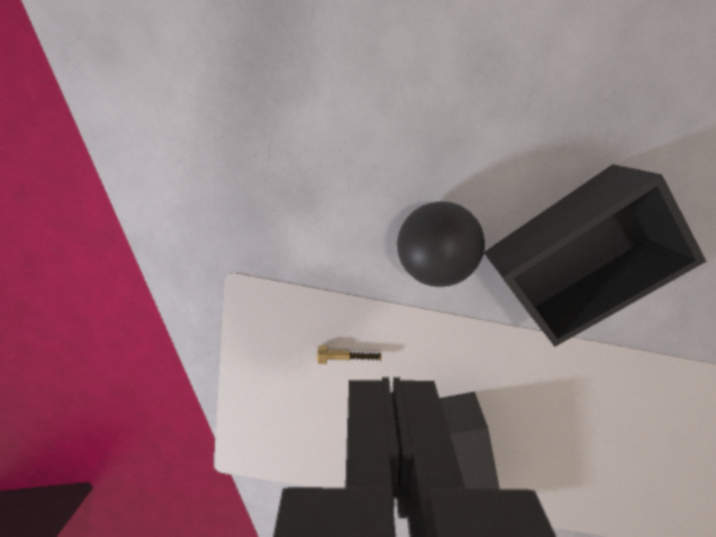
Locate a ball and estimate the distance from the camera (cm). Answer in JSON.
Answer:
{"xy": [441, 244], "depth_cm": 21.4}

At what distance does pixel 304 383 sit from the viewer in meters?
0.326

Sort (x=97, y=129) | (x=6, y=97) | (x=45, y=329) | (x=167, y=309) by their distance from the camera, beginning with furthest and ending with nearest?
1. (x=45, y=329)
2. (x=6, y=97)
3. (x=167, y=309)
4. (x=97, y=129)

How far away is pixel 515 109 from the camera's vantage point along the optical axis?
0.234 m

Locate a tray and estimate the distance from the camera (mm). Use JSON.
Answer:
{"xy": [597, 256], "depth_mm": 268}

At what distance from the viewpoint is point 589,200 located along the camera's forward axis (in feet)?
0.757

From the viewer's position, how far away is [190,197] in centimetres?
26.4

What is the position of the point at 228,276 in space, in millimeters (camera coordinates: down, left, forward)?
(6, 102, 287)

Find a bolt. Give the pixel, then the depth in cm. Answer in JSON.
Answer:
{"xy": [344, 355], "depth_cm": 29.9}

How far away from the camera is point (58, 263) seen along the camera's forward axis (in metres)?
1.018

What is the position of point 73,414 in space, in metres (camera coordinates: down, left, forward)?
(0.495, 0.964, 1.238)

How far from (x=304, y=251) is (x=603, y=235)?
21.7 cm

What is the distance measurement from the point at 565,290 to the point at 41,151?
1.167 meters

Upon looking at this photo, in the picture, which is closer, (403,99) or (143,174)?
(403,99)

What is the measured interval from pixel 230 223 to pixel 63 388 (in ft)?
4.381

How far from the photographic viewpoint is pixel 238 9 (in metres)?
0.219

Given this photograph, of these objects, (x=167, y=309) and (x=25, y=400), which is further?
(x=25, y=400)

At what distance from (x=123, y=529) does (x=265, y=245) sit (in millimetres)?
1824

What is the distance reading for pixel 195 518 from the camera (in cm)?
142.8

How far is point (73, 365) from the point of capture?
115.6 centimetres
